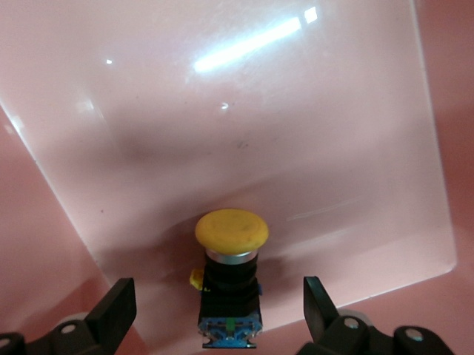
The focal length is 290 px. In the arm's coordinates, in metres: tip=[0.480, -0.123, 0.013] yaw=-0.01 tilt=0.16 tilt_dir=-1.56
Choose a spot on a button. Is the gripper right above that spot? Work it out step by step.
Button: pixel (230, 276)
Where the gripper would land: (219, 282)
Offset right in the picture ≈ 0.006 m
Offset up in the picture ≈ 0.008 m
Picture right, in the arm's axes = (cos(yaw), sin(yaw)) = (cos(-0.01), sin(-0.01)) = (1.000, -0.010)
Picture up, in the arm's axes = (-sin(yaw), cos(yaw)) = (0.010, 1.000)
Move = offset right × picture right + offset up × picture up = 0.006 × (1.000, -0.010) + 0.008 × (0.010, 1.000) = (0.006, 0.008) m
Target = tip + move = (0.480, -0.123) + (0.006, 0.008) = (0.486, -0.115) m
Distance to move = √(0.006² + 0.008²) = 0.010 m
Lined up (within 0.02 m)? 0.010 < 0.02, so yes
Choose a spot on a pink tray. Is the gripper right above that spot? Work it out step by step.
Pink tray: pixel (260, 111)
Where the gripper would land: (219, 282)
Offset right in the picture ≈ 0.024 m
Offset up in the picture ≈ 0.094 m
Picture right, in the arm's axes = (cos(yaw), sin(yaw)) = (cos(-0.01), sin(-0.01)) = (1.000, -0.010)
Picture up, in the arm's axes = (-sin(yaw), cos(yaw)) = (0.010, 1.000)
Move = offset right × picture right + offset up × picture up = 0.024 × (1.000, -0.010) + 0.094 × (0.010, 1.000) = (0.025, 0.094) m
Target = tip + move = (0.480, -0.123) + (0.025, 0.094) = (0.505, -0.029) m
Distance to move = √(0.025² + 0.094²) = 0.097 m
Lined up (within 0.02 m)? 0.097 ≥ 0.02, so no
